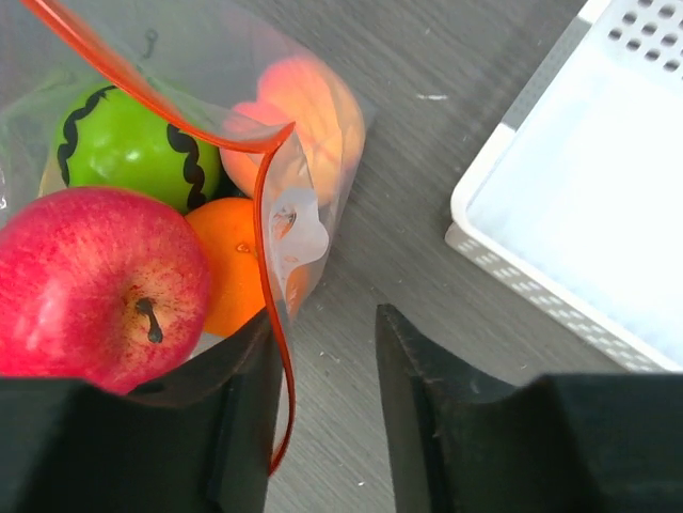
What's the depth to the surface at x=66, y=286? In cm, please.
Measured from the camera, the surface at x=66, y=286 is 12 cm away.
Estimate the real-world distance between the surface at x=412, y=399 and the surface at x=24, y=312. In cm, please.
The surface at x=24, y=312 lies at a distance from the surface at x=412, y=399 of about 11 cm.
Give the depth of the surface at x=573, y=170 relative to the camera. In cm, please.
The distance between the lens and the surface at x=573, y=170 is 31 cm.
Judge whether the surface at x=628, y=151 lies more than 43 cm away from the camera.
no
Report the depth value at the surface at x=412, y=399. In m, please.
Looking through the camera, the surface at x=412, y=399 is about 0.08 m away.
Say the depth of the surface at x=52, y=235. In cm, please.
Seen from the camera, the surface at x=52, y=235 lies at a depth of 13 cm.
